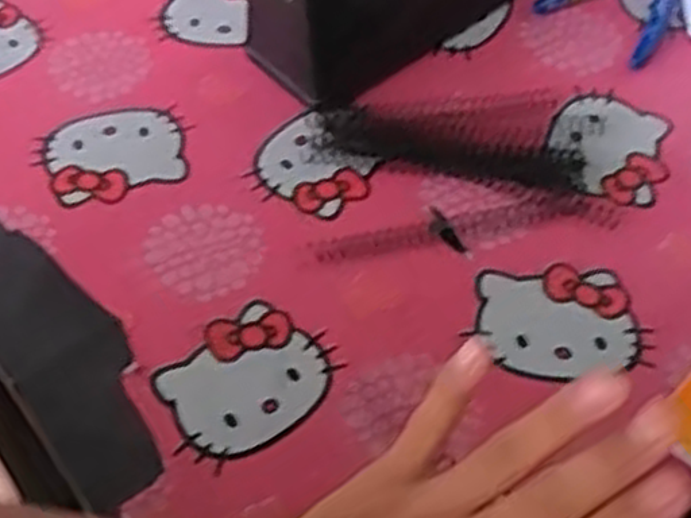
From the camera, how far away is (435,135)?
1.947 feet

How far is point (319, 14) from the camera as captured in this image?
1.829ft

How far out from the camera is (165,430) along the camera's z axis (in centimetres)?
48.9

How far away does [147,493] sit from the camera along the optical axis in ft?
1.533

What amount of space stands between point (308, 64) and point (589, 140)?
6.82 inches

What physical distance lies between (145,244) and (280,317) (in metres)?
0.092

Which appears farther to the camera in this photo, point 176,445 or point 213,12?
point 213,12

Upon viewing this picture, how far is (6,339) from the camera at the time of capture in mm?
526

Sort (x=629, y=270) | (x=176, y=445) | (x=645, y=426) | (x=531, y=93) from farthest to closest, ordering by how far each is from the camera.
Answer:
1. (x=531, y=93)
2. (x=629, y=270)
3. (x=176, y=445)
4. (x=645, y=426)

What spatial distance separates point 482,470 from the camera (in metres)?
0.332

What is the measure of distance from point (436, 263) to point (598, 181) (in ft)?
0.371

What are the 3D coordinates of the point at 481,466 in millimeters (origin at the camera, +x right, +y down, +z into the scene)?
(46, 69, 332)

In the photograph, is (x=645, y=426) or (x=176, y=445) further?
(x=176, y=445)

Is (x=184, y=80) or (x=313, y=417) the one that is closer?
(x=313, y=417)

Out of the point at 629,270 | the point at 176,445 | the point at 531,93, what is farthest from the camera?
the point at 531,93

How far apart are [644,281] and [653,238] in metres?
0.032

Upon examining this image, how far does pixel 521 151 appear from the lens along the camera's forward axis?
1.916ft

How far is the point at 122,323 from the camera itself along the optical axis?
526 millimetres

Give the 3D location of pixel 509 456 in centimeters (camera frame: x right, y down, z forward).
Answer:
(5.4, 6.5, 32.8)

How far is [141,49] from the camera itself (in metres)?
0.656

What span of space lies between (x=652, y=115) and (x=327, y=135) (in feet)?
0.663

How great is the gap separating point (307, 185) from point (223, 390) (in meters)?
0.139

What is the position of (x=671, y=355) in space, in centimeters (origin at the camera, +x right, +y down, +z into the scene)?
(16.7, 4.9, 50.2)
